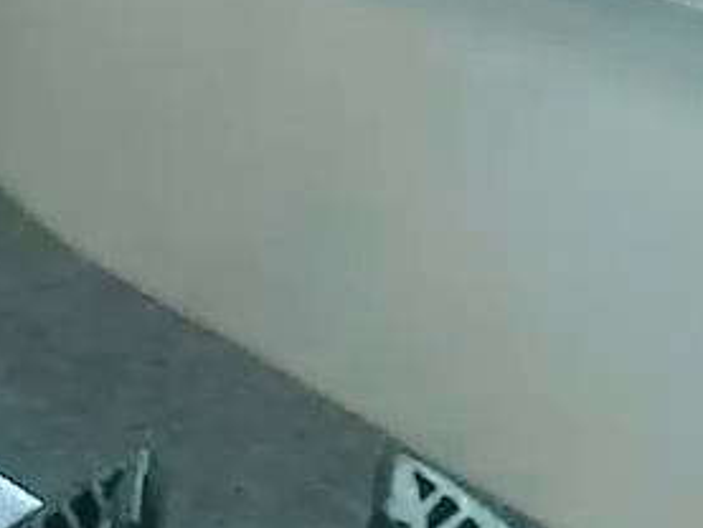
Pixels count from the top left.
Could you estimate how much farther the surface at x=57, y=135 is from the camera than the surface at x=102, y=409? Round it.
Around 0.12 meters
Could you estimate how much farther the surface at x=44, y=128 is from the camera than the surface at x=219, y=478? Round it.
Around 0.16 meters
Could you estimate how much farther the surface at x=105, y=206 is from the camera than the surface at x=41, y=432? Round it.
Around 0.14 meters
How far into the scene is the surface at x=133, y=102, counting from the camera? Round it.
Around 0.60 meters
Compute the norm of the vector from the surface at x=44, y=128 to the surface at x=133, y=102. Round it.
Around 0.08 meters
